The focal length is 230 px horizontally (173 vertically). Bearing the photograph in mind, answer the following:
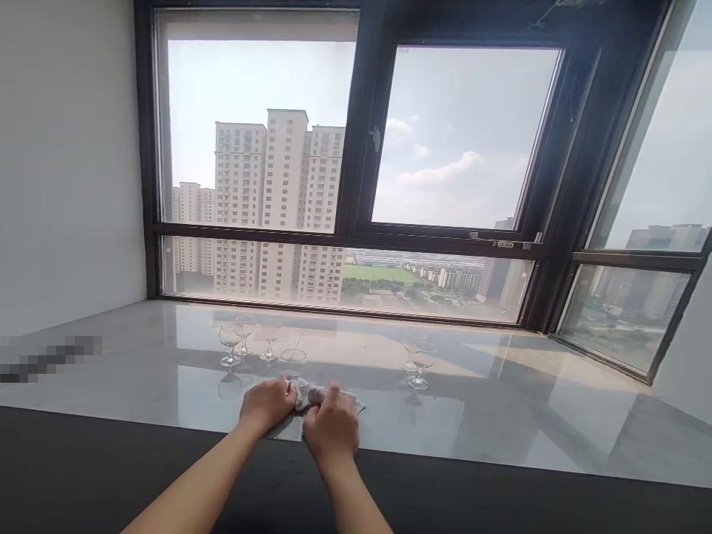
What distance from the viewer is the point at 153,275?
1019mm

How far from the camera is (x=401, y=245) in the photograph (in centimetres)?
125.0

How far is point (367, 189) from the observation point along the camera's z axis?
97.0 centimetres

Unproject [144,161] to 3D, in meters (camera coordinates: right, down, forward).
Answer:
(-0.867, -0.579, 0.854)

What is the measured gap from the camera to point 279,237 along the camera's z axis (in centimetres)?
120.7

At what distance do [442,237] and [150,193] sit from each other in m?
1.400

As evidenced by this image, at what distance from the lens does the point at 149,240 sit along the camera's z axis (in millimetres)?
969

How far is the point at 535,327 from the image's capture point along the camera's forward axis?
1105mm

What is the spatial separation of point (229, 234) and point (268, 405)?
1183 millimetres

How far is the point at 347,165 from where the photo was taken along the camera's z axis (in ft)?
2.985

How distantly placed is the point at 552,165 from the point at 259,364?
55.23 inches

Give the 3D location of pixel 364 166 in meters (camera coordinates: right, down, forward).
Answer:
(0.031, -0.526, 0.921)

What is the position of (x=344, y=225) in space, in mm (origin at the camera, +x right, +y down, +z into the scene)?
(-49, -230, 973)

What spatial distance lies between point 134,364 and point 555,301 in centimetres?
151.1

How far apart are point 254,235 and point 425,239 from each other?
0.924 metres

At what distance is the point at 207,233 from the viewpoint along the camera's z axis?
127.2cm

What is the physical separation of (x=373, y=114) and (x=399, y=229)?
25.01 inches

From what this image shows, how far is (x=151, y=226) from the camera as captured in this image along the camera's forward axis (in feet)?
3.089
